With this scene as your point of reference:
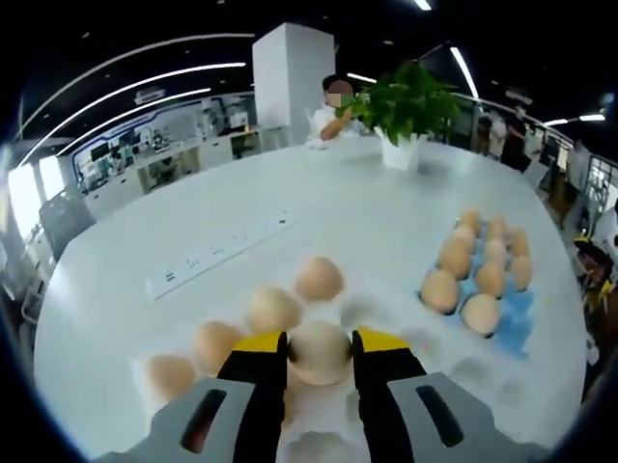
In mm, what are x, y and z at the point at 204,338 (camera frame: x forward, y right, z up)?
(113, -76, -70)

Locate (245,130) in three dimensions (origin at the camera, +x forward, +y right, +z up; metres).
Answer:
(2.349, -0.922, 1.393)

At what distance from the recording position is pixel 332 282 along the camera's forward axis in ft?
0.56

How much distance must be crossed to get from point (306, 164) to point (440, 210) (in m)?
0.44

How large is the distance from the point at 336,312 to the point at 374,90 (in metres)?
0.59

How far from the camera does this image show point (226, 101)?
4.51 meters

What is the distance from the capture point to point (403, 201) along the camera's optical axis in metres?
0.39

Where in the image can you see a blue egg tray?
[509,316]

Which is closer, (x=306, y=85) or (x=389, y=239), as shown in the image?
(x=389, y=239)

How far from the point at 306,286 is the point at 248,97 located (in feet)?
21.09

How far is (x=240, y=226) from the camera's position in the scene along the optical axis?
0.34 metres

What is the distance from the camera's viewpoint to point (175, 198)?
1.619 feet

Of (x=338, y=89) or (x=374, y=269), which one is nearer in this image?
(x=374, y=269)

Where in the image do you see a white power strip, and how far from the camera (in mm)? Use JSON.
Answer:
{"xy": [220, 254], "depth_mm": 275}

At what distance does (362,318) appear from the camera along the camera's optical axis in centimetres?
15.0

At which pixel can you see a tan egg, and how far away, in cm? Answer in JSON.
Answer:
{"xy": [319, 350], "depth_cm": 9.3}

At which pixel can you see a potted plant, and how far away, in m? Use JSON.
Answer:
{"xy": [406, 108], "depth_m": 0.420}

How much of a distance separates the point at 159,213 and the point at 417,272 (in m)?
0.57

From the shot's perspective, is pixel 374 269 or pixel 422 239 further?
pixel 422 239

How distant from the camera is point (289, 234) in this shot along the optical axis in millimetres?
309

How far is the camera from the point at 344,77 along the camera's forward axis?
49.44 inches

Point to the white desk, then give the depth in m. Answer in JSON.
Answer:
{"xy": [349, 207], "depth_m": 0.374}

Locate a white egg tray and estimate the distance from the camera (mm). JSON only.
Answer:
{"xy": [463, 371], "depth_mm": 96}
